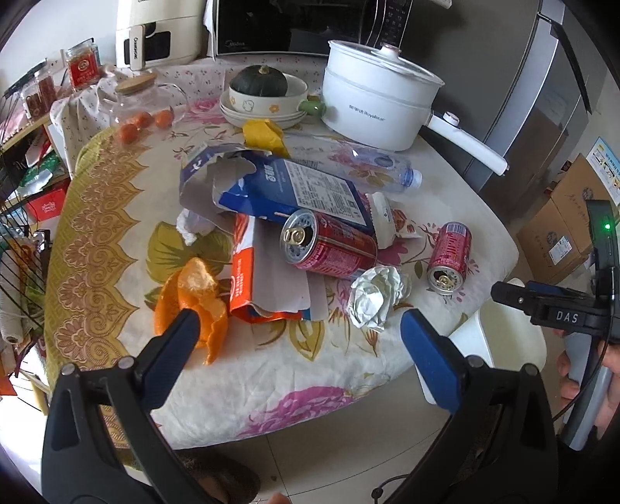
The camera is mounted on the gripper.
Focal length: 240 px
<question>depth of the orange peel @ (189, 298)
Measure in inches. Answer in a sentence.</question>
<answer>The range from the camera to the orange peel @ (189, 298) is 7.4 in.</answer>
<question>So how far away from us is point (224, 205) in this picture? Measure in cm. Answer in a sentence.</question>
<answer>Point (224, 205) lies at roughly 19.1 cm from the camera.</answer>
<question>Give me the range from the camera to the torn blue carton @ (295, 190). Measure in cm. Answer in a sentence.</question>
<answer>The z-distance from the camera to the torn blue carton @ (295, 190) is 22.6 cm.</answer>
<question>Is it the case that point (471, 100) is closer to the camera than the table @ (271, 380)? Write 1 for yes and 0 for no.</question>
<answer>0</answer>
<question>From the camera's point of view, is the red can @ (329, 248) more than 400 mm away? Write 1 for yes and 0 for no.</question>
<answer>0</answer>
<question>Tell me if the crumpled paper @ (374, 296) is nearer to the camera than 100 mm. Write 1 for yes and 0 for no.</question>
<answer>0</answer>
